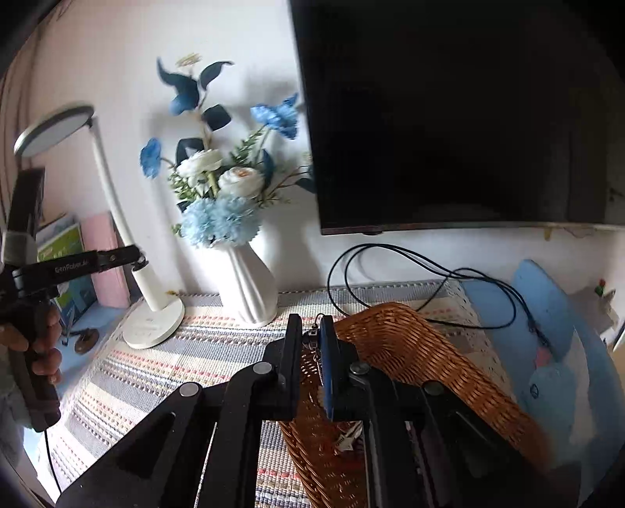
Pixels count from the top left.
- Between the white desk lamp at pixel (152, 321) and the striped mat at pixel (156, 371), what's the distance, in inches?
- about 5.1in
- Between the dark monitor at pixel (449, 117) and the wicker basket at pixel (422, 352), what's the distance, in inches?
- about 10.8in
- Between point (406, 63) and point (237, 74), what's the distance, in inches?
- about 10.1in
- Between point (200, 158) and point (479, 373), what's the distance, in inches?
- about 15.5in
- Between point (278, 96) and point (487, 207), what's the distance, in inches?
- about 13.0in
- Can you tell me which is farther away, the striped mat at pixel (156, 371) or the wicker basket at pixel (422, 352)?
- the striped mat
